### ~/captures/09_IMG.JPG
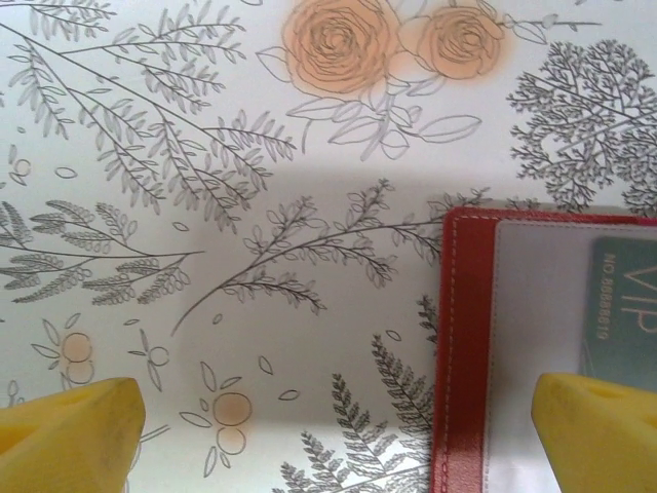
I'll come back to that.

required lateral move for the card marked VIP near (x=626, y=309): right
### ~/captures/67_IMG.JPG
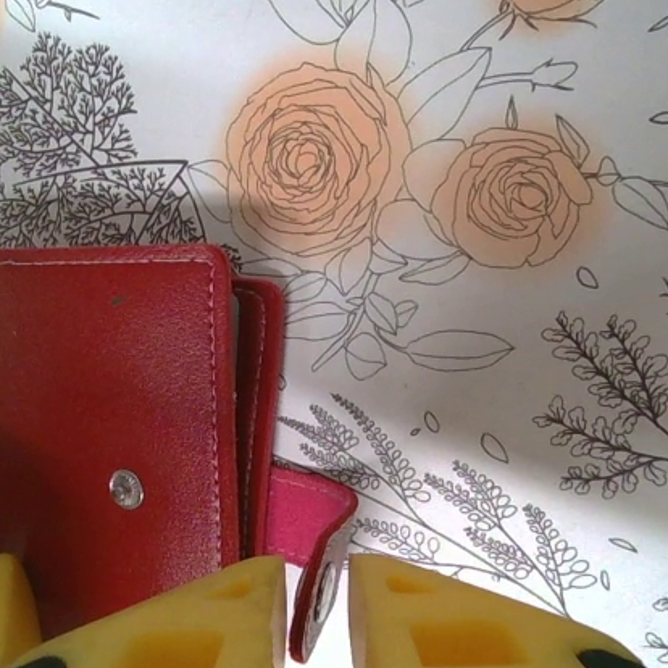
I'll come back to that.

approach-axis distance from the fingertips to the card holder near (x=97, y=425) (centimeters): 4.5
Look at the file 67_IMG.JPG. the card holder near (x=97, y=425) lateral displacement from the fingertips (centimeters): left 4.6
